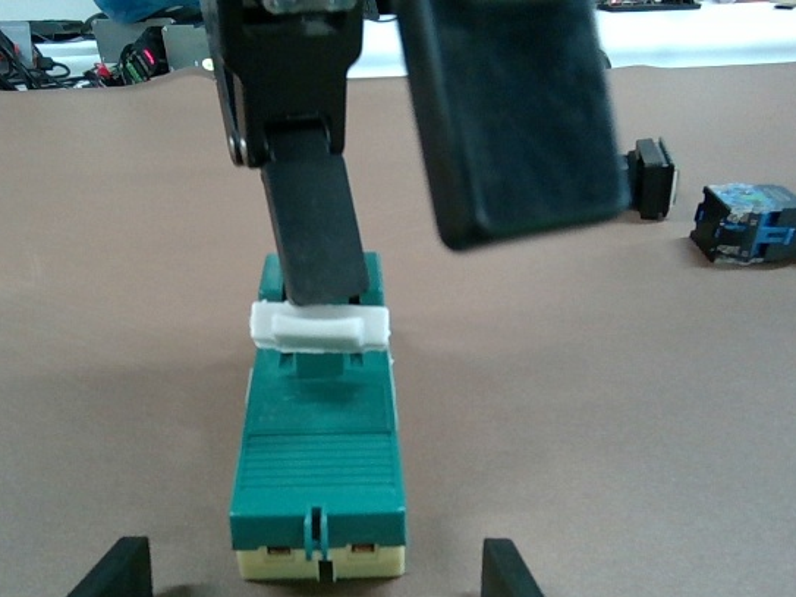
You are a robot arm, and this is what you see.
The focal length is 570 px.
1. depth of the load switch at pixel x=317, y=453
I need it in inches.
5.9 inches
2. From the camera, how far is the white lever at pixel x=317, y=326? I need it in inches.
6.2 inches
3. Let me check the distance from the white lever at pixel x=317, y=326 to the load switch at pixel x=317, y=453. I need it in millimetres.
35 millimetres
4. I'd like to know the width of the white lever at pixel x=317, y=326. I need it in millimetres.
13 millimetres
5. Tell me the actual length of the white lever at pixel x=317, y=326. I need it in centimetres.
3.9 centimetres
